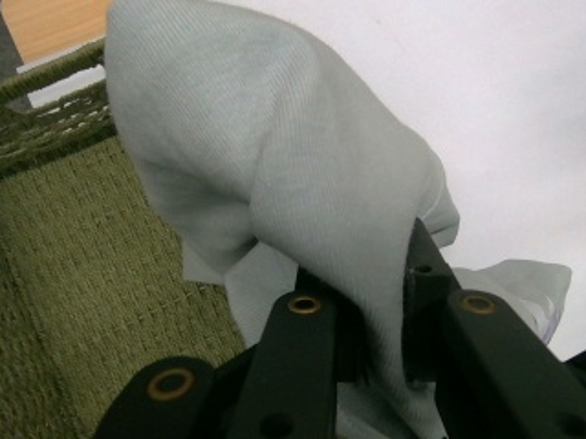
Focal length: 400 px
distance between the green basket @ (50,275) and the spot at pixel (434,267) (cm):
40.4
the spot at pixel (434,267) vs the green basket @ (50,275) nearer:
spot at pixel (434,267)
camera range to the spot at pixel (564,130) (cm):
39.7
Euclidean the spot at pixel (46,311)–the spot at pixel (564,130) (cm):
54.7
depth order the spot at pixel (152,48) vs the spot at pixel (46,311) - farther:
spot at pixel (46,311)
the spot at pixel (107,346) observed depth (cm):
38.4
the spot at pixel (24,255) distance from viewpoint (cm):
39.3
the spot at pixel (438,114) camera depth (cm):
40.0
